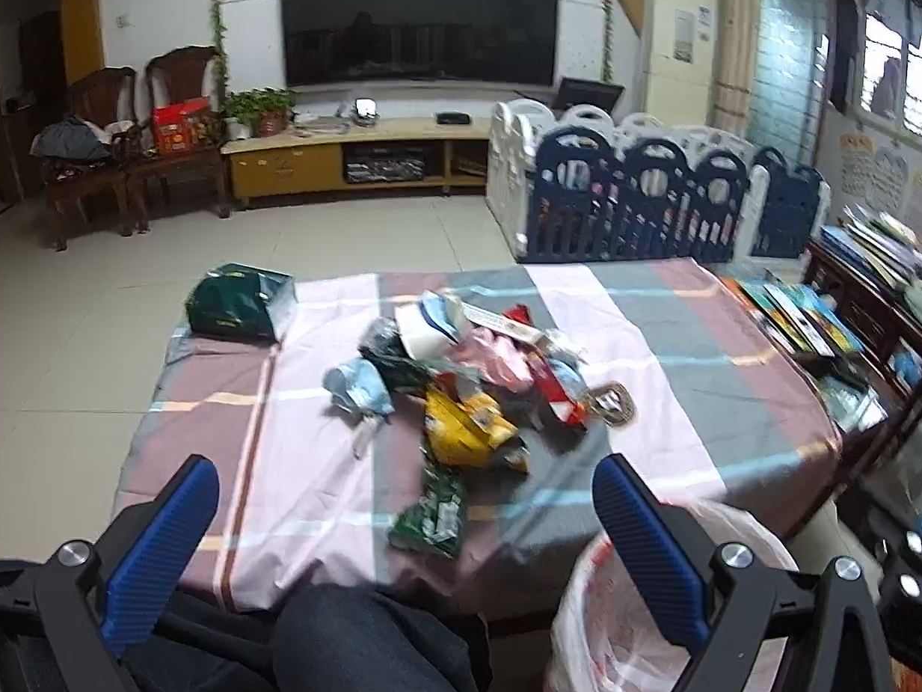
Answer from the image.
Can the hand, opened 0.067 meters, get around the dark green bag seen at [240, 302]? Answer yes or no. No.
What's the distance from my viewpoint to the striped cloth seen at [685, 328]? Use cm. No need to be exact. Around 67 centimeters.
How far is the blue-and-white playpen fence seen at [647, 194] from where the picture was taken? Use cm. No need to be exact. Around 169 centimeters.
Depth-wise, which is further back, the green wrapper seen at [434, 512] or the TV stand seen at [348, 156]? The TV stand.
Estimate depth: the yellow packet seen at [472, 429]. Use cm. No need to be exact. Around 41 centimeters.
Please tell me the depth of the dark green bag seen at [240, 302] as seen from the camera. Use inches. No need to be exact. Around 25 inches.
